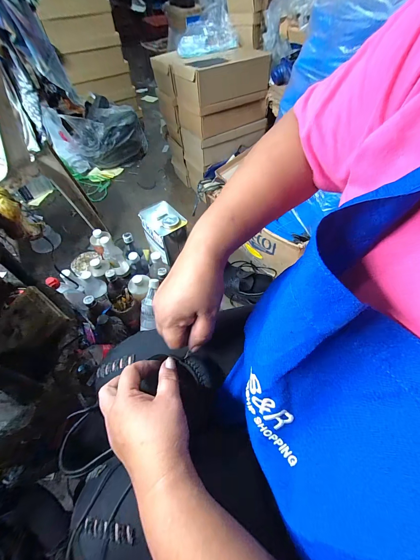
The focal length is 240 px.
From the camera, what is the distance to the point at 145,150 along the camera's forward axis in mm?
1468

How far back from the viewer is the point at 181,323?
0.26m

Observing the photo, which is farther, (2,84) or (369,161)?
(2,84)

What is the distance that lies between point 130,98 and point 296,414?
1885 mm

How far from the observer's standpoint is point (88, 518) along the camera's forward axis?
0.787ft

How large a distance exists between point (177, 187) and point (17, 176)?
2.311 feet

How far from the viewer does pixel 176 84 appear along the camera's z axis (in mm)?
862

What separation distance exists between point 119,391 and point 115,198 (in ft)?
3.87

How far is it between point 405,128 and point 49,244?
3.965 feet

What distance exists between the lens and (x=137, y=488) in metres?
0.19

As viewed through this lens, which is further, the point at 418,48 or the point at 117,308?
the point at 117,308

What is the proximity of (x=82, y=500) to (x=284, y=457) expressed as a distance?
24.3 centimetres

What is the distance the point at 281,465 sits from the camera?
160 mm

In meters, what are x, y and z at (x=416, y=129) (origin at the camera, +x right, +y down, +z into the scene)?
(0.120, -0.087, 0.141)

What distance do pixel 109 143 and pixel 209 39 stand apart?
0.66m

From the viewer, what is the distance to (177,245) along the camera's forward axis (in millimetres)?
834

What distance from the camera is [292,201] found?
0.29 m

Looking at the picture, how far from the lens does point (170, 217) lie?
0.80 metres

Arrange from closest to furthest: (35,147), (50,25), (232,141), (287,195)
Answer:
(287,195), (35,147), (232,141), (50,25)

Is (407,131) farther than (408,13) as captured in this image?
No

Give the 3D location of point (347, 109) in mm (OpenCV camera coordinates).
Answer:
(115, -143, 204)

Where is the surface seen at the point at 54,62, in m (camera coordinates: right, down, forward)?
(-0.389, -0.544, 0.609)

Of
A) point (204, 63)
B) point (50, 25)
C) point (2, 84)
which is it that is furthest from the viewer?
point (50, 25)
